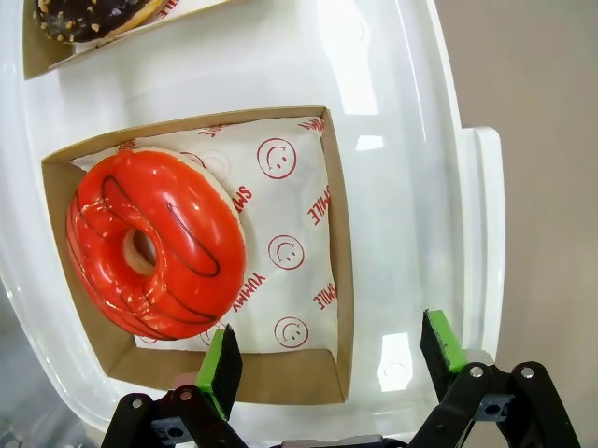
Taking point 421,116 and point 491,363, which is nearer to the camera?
point 491,363

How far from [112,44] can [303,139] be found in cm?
11.3

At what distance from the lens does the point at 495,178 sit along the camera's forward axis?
11.8 cm

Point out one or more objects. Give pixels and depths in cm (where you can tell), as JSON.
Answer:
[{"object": "box", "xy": [338, 233], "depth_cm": 14.0}, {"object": "red donut", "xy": [154, 245]}]

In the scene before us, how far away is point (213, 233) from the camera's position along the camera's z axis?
5.08 inches

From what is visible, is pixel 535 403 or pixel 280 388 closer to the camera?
pixel 535 403

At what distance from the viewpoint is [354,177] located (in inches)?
5.63

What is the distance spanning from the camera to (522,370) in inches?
3.35

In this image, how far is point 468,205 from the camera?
0.414ft

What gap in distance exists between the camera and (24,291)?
18.6cm

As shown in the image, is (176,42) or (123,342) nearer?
(176,42)

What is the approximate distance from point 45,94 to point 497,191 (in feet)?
0.80

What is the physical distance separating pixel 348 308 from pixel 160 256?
83 millimetres

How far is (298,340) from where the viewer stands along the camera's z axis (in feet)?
0.56

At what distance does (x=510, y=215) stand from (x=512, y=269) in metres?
0.03

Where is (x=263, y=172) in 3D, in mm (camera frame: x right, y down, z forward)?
(-15, -25, 146)

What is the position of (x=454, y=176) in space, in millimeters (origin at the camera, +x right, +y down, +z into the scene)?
(64, -21, 127)

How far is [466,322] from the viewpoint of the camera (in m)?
0.14
